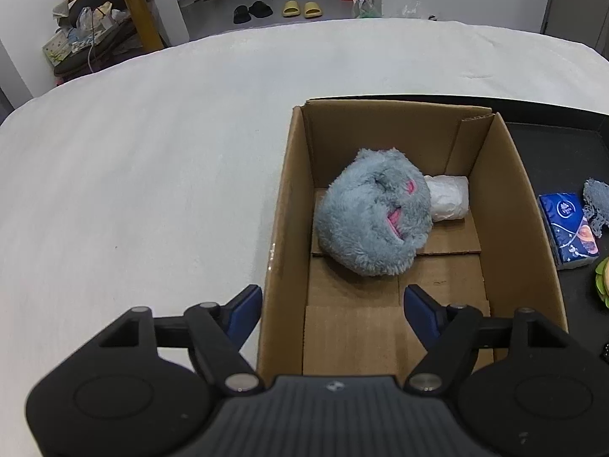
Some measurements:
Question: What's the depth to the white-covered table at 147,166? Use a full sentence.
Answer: The white-covered table at 147,166 has a depth from the camera of 35 cm.

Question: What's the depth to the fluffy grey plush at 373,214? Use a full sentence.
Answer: The fluffy grey plush at 373,214 has a depth from the camera of 20 cm.

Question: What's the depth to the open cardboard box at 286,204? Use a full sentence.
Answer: The open cardboard box at 286,204 has a depth from the camera of 17 cm.

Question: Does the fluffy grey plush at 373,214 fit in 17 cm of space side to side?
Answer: Yep.

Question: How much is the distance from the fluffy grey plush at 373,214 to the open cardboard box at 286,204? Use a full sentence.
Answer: Going straight from the fluffy grey plush at 373,214 to the open cardboard box at 286,204 covers 6 cm.

